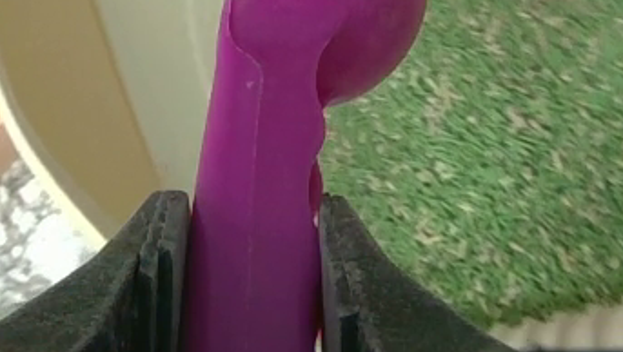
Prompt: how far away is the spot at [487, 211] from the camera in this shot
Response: 310 mm

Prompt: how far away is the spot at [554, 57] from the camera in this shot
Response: 282 mm

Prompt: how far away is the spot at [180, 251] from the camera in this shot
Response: 121 mm

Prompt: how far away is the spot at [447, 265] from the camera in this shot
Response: 326 mm

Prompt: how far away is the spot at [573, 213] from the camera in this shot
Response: 287 mm

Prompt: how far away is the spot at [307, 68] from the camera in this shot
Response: 157 mm

